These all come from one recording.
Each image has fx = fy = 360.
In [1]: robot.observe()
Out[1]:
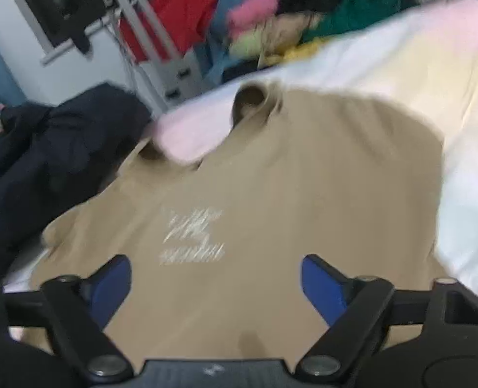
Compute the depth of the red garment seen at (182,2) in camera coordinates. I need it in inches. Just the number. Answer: 47.0
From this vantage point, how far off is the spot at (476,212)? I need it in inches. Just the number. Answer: 10.8
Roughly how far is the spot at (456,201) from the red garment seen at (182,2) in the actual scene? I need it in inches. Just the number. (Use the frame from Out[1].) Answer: 47.8
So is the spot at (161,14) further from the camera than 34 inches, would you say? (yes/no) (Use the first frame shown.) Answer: Yes
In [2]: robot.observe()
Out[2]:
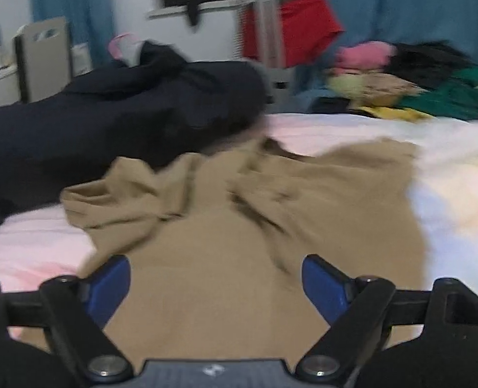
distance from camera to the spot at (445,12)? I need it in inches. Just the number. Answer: 52.0
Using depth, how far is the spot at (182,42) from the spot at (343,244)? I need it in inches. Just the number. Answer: 73.4
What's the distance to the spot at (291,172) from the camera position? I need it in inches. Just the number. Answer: 18.3
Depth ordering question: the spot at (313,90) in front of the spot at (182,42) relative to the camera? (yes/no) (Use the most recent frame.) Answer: Yes
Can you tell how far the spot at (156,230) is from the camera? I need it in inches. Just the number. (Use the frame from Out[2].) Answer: 16.4
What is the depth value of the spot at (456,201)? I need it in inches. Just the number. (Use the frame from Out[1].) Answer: 11.6
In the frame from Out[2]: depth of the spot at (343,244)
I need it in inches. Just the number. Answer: 14.4
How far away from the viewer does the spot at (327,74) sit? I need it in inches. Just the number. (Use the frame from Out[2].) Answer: 58.4
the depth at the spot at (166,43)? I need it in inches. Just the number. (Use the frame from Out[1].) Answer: 48.8
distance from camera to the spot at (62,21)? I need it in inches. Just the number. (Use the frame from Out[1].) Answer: 67.7
